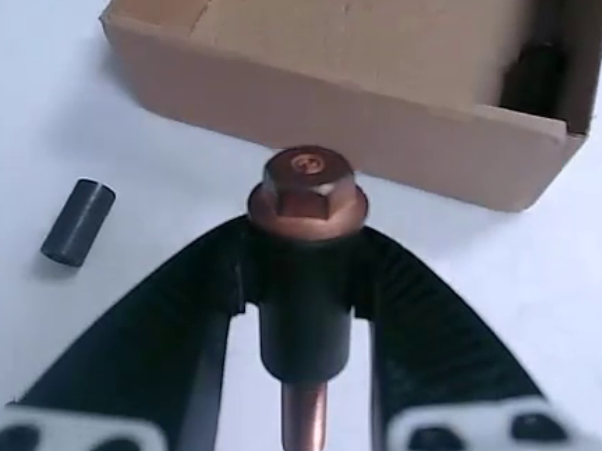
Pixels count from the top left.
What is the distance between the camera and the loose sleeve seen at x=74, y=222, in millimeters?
Maybe 259 mm.
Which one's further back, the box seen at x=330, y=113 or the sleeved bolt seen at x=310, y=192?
I think the box.
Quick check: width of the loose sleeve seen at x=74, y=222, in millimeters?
Something like 17 mm.
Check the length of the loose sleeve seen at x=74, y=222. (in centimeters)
3.6 cm end to end.
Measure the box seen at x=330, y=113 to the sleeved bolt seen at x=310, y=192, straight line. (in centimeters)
Looks like 13.9 cm.
